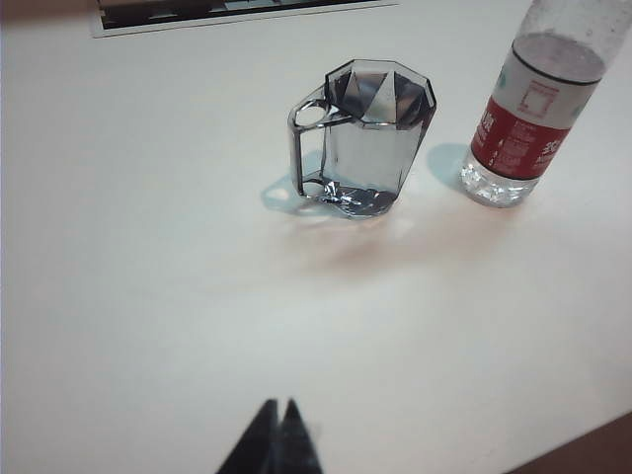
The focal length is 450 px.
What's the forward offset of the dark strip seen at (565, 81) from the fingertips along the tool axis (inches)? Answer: Approximately 10.0 inches
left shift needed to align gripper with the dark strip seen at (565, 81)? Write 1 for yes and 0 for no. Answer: 0
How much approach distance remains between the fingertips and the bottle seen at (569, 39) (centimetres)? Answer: Approximately 25.3 centimetres
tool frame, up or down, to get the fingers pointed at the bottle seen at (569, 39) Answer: Up
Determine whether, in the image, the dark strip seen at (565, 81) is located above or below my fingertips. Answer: Above
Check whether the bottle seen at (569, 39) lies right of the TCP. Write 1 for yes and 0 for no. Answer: 1
